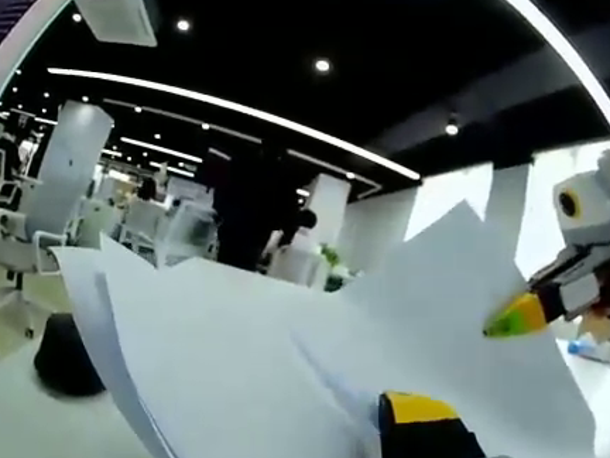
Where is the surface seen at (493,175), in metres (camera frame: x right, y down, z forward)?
(2.432, -0.750, 3.293)

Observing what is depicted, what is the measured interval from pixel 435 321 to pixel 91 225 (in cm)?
346.9

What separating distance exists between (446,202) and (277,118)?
2.813 metres

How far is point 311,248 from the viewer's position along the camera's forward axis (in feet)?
8.841

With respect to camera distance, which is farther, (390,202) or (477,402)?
(390,202)

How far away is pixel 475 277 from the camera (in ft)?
0.663

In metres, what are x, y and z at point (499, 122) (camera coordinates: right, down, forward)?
(2.150, -1.282, 2.709)

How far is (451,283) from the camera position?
0.671ft

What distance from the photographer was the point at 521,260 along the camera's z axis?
8.223 feet

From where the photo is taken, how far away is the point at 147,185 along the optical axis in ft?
11.111

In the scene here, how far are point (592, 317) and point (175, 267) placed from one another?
77.4cm

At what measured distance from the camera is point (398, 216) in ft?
17.826

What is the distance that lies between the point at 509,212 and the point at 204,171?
11.179 feet

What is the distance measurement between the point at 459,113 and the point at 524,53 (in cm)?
128.8

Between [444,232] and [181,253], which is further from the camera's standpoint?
[181,253]

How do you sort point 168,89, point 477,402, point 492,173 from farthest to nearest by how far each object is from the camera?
1. point 168,89
2. point 492,173
3. point 477,402

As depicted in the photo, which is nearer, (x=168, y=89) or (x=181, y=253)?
(x=181, y=253)

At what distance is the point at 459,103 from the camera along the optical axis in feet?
9.109

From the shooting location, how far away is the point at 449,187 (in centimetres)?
418.8

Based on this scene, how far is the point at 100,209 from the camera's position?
8.906 ft

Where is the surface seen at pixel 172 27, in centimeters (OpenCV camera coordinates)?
(-165.5, -240.1, 269.0)

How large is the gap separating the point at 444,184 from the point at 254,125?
3467mm

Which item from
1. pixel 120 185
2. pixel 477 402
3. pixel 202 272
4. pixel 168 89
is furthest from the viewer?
pixel 120 185
